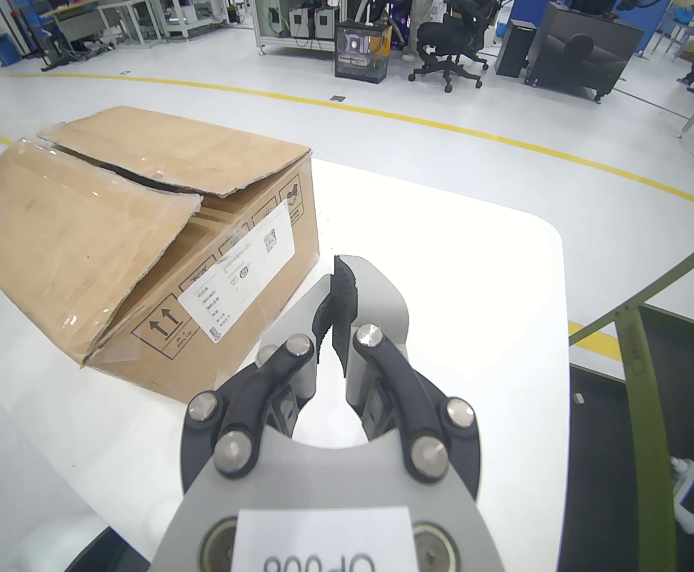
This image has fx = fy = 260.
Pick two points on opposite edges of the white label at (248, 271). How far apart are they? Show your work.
True size ≈ 12.5 cm
Opposite edges: (195, 321), (292, 232)
Size in the image = √((292 - 195)² + (321 - 232)²) = 132 px
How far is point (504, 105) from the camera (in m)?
2.103
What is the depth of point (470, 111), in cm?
201.3
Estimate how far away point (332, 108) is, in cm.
205.4
